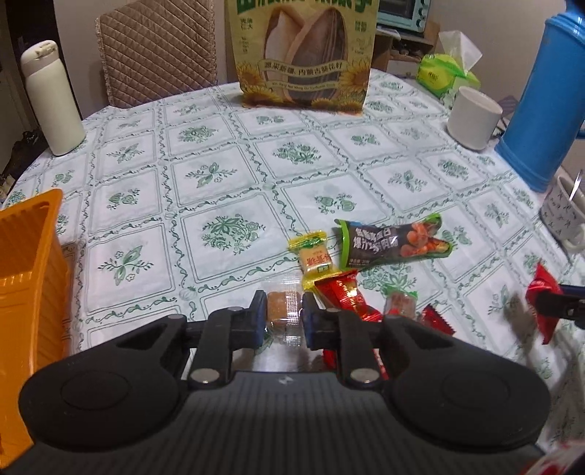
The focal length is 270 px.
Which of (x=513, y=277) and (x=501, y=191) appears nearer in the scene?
(x=513, y=277)

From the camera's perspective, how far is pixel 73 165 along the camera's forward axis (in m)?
0.284

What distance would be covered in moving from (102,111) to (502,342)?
686mm

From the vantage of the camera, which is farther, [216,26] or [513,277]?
[216,26]

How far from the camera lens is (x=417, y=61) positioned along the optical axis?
38.10 inches

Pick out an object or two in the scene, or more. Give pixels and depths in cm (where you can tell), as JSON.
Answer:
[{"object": "red wrapper", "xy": [347, 296], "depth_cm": 17.8}, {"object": "yellow packet", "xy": [313, 256], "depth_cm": 20.8}, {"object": "orange basket", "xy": [29, 263]}, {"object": "clear-wrapped brown candy", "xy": [283, 311]}, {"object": "dark green-edged sausage packet", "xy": [391, 239], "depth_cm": 20.7}]

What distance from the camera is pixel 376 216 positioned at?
0.250 m

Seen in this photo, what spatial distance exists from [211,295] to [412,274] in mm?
164

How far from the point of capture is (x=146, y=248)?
21.4cm

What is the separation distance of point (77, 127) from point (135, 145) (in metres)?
0.133

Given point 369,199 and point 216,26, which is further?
point 216,26

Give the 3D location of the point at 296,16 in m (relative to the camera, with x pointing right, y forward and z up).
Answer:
(0.014, 0.260, 0.265)

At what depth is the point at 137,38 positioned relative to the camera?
2.168 feet

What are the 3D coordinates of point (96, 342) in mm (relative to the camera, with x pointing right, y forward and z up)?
(-144, 158, -85)

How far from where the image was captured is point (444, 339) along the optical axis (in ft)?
0.231

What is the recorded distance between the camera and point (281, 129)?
1.109 ft

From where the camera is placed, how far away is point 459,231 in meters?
0.244

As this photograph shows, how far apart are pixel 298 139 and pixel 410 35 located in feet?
3.635
